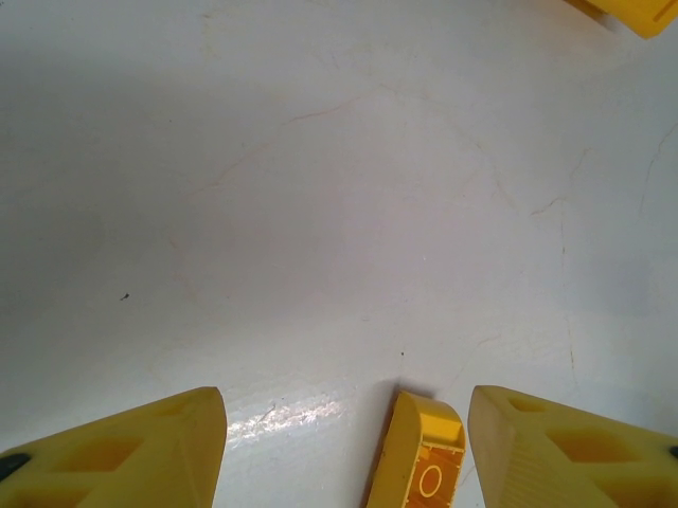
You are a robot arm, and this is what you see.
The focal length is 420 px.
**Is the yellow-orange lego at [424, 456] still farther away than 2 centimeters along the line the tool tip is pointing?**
yes

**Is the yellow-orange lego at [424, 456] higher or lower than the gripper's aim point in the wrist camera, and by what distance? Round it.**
8 centimeters down

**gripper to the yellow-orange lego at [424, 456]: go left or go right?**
right

